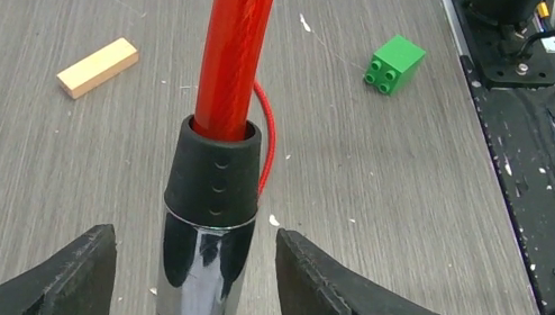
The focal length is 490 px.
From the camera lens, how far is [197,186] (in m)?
0.115

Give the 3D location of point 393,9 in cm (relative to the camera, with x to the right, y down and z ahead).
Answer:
(12.1, -15.7, 54.9)

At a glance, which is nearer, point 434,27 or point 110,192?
point 110,192

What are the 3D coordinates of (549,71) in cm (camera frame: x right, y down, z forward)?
(25.7, -8.1, 51.1)

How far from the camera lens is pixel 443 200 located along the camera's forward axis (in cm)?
41.9

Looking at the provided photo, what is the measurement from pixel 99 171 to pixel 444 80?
33.6 cm

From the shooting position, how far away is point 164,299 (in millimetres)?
134

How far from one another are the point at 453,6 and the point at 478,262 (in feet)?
0.981

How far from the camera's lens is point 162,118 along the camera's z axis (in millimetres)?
425

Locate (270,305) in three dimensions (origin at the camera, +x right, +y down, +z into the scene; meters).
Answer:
(-0.006, 0.106, 0.347)

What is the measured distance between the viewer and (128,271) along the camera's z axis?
34.3 cm

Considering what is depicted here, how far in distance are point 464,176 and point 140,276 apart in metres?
0.281

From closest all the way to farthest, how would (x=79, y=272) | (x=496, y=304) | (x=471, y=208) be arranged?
(x=79, y=272), (x=496, y=304), (x=471, y=208)

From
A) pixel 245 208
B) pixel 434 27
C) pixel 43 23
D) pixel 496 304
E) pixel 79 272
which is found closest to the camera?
pixel 79 272

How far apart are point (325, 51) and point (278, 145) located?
0.129 m

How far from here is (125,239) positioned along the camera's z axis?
1.171 ft

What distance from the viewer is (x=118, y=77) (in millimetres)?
445

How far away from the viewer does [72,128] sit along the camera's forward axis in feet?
1.330

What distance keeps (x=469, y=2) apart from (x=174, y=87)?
32.3cm

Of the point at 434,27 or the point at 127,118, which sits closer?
the point at 127,118

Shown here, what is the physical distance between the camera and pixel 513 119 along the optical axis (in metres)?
0.481

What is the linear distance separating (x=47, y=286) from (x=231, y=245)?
0.158 ft

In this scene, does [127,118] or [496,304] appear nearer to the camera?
[496,304]
